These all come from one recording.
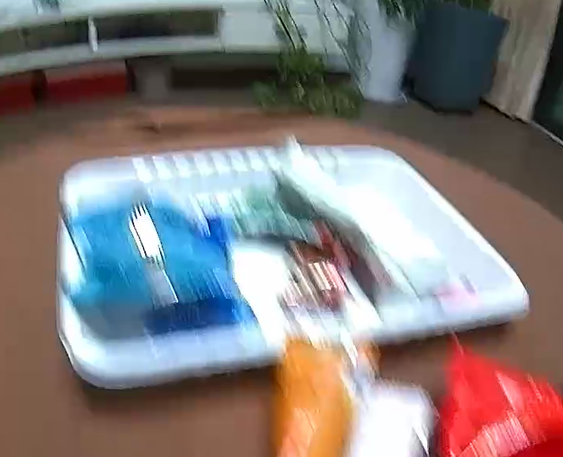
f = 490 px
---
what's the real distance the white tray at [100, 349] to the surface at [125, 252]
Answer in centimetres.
5.1 cm or so.
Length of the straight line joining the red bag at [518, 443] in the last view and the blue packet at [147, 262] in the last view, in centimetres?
Estimated: 19.5 cm.
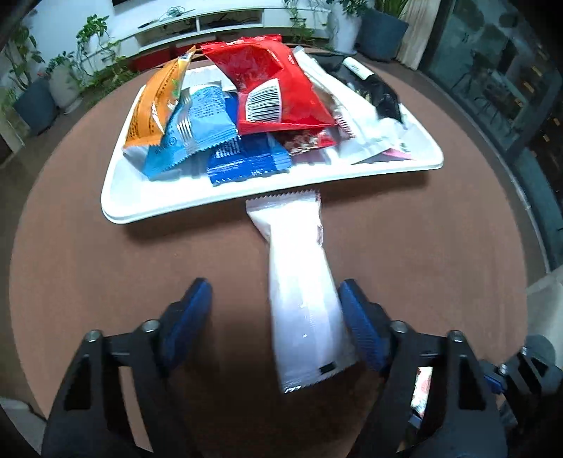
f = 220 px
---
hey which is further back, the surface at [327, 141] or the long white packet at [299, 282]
The surface at [327, 141] is deeper.
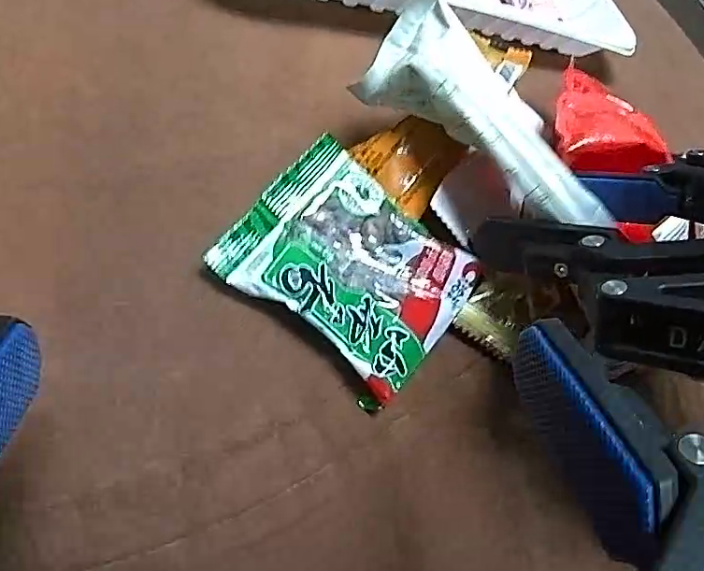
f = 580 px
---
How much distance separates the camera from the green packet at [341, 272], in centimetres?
Around 21.1 cm.
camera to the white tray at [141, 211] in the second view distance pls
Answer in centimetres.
About 12.6 cm.
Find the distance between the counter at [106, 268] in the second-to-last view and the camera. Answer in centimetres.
The depth is 14.1 cm.
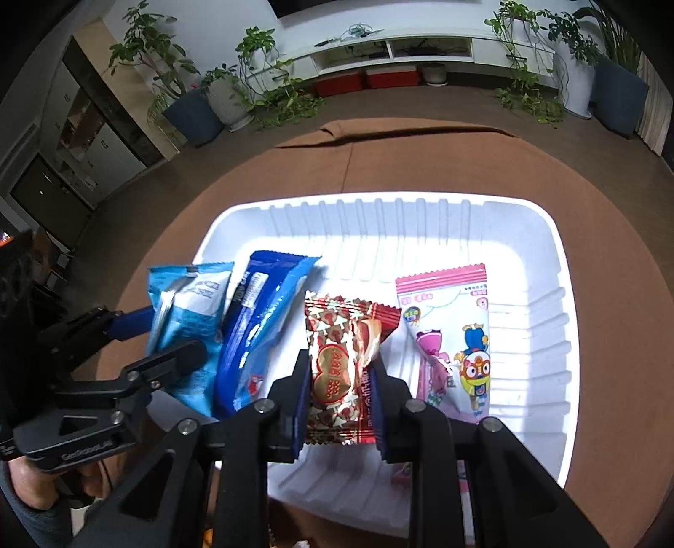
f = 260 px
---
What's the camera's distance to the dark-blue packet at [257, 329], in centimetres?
Somewhere near 15.6 cm.
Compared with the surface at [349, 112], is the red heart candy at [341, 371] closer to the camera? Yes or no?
yes
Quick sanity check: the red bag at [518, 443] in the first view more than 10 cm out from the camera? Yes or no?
yes
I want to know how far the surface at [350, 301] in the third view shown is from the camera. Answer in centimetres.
The camera is 20.8 cm from the surface at [350, 301] in the third view shown.
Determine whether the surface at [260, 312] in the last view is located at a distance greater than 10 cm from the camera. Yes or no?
yes
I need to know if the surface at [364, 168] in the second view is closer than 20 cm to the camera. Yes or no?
yes
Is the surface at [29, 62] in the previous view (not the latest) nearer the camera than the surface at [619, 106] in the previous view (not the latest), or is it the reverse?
I'd say the surface at [29, 62] in the previous view (not the latest).
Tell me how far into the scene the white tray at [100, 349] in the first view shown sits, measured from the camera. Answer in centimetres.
Approximately 21.4 cm.
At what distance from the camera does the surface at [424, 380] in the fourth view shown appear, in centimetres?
Its depth is about 12.6 cm.
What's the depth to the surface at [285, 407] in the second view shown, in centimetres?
Depth: 10.6 cm.
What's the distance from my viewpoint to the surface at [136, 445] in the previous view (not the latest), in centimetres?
17.1 cm or so.
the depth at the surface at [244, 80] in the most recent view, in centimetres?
Roughly 125.8 cm.
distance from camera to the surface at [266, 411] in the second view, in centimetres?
Its depth is about 10.4 cm.
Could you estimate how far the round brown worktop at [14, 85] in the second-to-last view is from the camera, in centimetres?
Roughly 20.1 cm from the viewpoint.
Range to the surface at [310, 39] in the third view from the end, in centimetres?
Around 136.7 cm.
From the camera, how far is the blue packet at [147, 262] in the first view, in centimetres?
About 23.2 cm.
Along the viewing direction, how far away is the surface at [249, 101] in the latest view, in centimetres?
The surface at [249, 101] in the latest view sits about 141.3 cm away.
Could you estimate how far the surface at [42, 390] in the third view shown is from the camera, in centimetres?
That's 16.5 cm.
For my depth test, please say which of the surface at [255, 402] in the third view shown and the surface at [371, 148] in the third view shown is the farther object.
That would be the surface at [371, 148] in the third view shown.
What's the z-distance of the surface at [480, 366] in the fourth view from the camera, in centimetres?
Approximately 10.3 cm.
